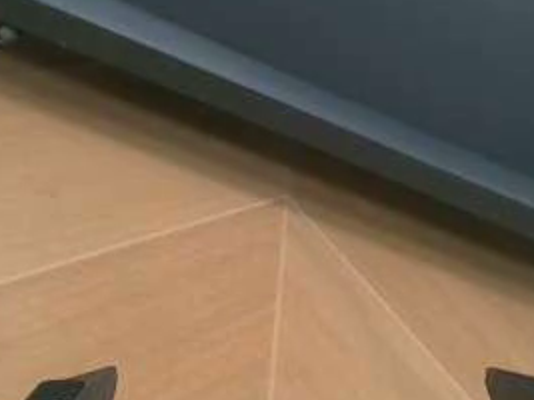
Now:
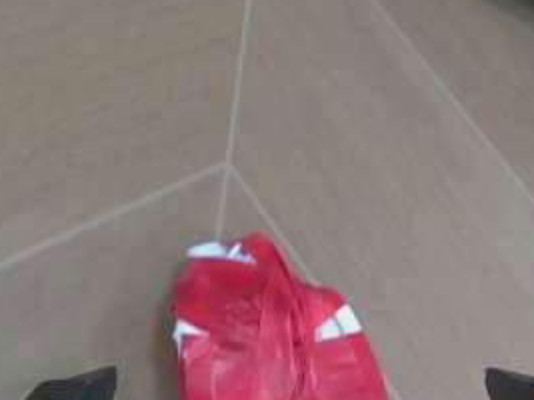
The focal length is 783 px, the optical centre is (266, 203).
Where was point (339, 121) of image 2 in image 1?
out of view
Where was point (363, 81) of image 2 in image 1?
[377, 382]
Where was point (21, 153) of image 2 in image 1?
out of view
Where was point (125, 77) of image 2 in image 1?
out of view
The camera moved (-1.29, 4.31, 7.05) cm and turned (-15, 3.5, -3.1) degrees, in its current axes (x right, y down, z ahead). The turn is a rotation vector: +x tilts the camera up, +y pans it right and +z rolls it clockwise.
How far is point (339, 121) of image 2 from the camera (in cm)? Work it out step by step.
Match in image 1: out of view, so can't triangulate
Depth ≈ 33.7 cm
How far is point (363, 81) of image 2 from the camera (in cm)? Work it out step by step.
Match in image 1: (377, 382)
Lens distortion: small
Corrected for the turn = (377, 382) rotated by (15, -3.5, 3.1) degrees = (322, 178)
Shift in y = 178 - 81 = 97 px
Pixels from centre = 178 - 203 = -25 px
Depth = (focal length · move down - pixels from centre · move ahead) / shift = (783 · 4.31 - (-25) · 7.05) / 97 = (3374.73 - (-176.25)) / 97 = 3550.98 / 97 = 36.6 cm
